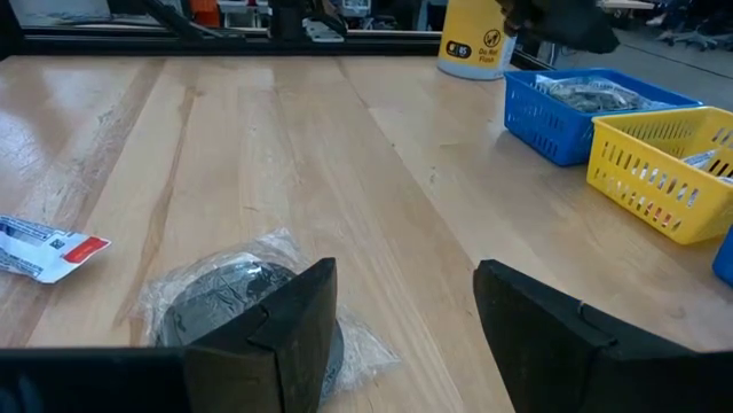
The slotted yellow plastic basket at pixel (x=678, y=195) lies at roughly 25 centimeters from the camera.
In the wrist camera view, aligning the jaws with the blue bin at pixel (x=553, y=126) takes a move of 16 centimeters to the right and 1 centimeter up.
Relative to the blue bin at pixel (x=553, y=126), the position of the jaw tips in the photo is lower.
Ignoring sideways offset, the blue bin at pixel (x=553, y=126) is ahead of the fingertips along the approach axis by 25 centimeters.
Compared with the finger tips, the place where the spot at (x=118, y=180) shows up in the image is higher.
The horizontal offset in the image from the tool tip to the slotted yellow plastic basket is 20 centimeters to the right.
